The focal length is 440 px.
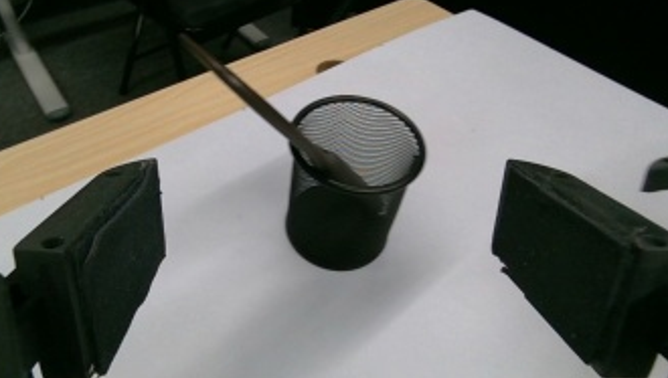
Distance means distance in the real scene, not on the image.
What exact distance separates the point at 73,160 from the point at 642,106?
0.617m

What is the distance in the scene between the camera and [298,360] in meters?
0.288

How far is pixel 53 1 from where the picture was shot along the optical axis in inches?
67.29

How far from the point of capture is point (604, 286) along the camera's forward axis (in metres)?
0.077

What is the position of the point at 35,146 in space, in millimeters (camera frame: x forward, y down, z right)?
(400, -41, -287)

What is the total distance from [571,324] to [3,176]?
44.8 cm

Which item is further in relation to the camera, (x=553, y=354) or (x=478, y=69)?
(x=478, y=69)

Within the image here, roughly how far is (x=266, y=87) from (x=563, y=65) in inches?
14.58

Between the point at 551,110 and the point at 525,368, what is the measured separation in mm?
307

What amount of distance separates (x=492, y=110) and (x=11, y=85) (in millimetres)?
1539

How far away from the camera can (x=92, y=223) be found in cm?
7.1

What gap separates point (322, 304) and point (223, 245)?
0.291 feet

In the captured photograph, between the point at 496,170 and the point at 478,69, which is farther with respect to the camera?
the point at 478,69

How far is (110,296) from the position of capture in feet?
0.246

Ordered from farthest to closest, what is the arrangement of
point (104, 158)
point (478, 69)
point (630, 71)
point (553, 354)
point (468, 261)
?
point (630, 71), point (478, 69), point (104, 158), point (468, 261), point (553, 354)

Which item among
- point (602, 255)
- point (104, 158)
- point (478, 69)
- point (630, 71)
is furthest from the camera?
point (630, 71)

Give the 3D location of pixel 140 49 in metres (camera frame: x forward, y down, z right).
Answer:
(1.498, -0.495, -0.685)

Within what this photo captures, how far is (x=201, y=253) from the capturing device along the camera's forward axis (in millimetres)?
328

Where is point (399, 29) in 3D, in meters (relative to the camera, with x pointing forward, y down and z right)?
(0.617, -0.223, 0.091)

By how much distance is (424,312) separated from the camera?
0.324 meters

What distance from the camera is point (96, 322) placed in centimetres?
7.0

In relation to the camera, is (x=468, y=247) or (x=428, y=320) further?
(x=468, y=247)

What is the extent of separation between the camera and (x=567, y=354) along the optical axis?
1.041 feet
